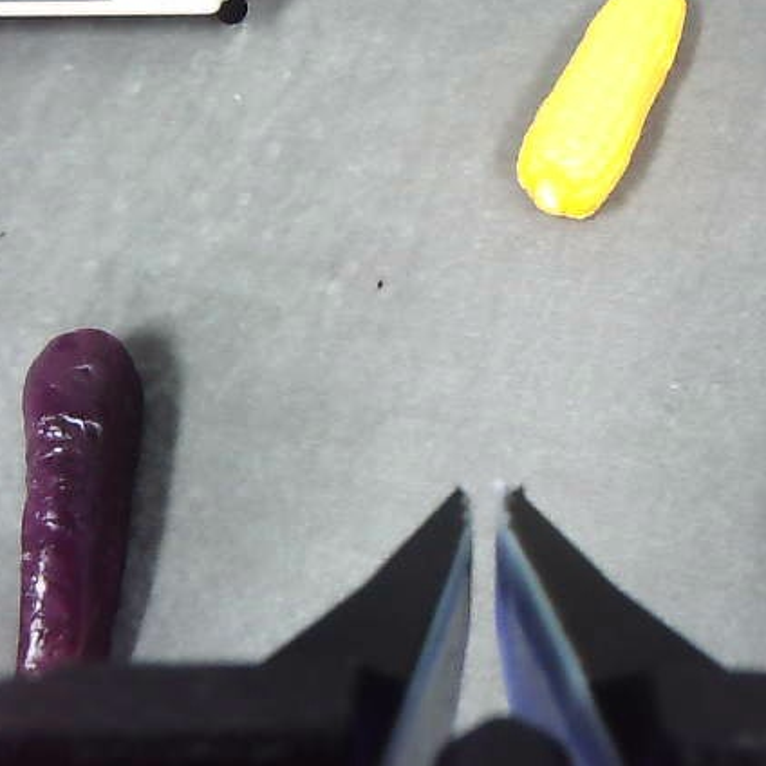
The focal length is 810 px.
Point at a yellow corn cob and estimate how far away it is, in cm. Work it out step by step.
Location: (584, 130)
Edge pixels: (565, 70), (645, 113)
Apparent size = √((645 − 565)² + (113 − 70)²) = 91 px
Actual size ≈ 3.8 cm
Distance from the camera = focal length × actual size ÷ apparent size = 810 × 3.8 ÷ 91 = 33.8 cm
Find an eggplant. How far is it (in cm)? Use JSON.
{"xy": [84, 383], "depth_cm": 32.9}
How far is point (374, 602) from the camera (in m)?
0.091
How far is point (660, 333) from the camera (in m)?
0.333
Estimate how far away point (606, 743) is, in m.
0.067
